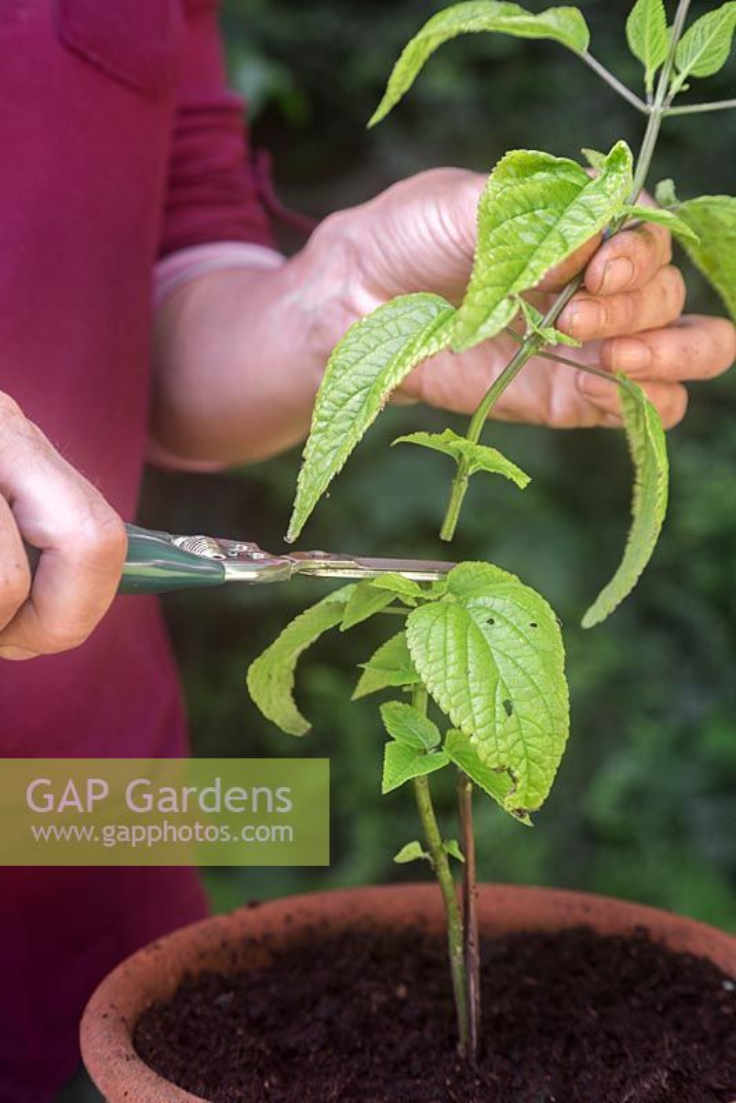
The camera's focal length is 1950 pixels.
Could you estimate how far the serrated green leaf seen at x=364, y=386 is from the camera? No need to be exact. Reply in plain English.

The camera sees the serrated green leaf seen at x=364, y=386 at a depth of 74 cm.

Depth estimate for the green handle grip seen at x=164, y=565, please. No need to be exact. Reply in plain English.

From where the picture was taken, the green handle grip seen at x=164, y=565 is about 76 cm away.

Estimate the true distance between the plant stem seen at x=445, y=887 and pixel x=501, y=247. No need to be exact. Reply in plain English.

Straight-line distance, the plant stem seen at x=445, y=887 to pixel x=501, y=247: 28 cm.

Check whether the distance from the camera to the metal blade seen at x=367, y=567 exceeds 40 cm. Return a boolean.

True

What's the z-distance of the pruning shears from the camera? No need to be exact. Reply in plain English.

The pruning shears lie at roughly 79 cm from the camera.

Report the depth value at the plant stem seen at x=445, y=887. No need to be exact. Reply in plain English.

The range from the camera to the plant stem seen at x=445, y=887 is 82 cm.

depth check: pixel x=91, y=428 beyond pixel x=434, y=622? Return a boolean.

True

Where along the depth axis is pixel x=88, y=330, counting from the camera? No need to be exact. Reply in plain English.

The depth of pixel x=88, y=330 is 102 cm.

